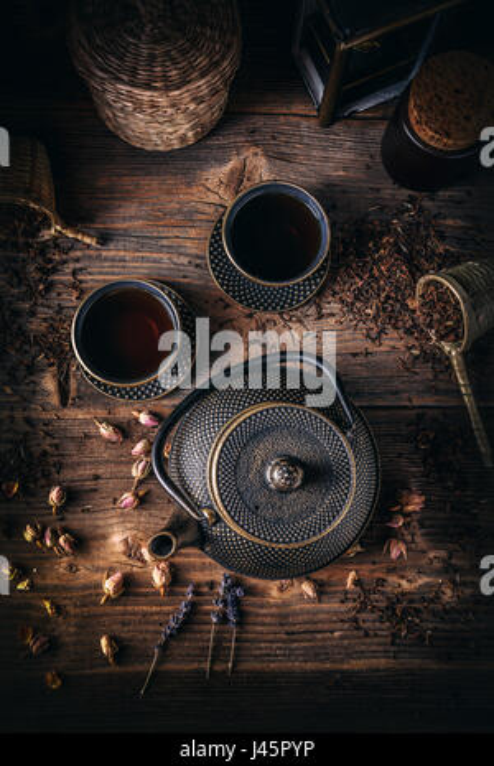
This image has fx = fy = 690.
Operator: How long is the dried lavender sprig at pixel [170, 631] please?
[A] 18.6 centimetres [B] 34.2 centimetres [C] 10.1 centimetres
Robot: C
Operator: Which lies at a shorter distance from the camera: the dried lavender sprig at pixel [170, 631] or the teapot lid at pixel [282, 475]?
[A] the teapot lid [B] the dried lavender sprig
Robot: A
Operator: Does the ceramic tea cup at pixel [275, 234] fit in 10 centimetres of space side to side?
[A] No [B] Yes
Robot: B
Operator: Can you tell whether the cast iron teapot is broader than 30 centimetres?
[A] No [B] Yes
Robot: A
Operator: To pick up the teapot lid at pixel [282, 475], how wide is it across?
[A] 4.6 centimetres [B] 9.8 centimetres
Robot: B
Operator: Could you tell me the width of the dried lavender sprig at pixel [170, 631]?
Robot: 1.2 centimetres.
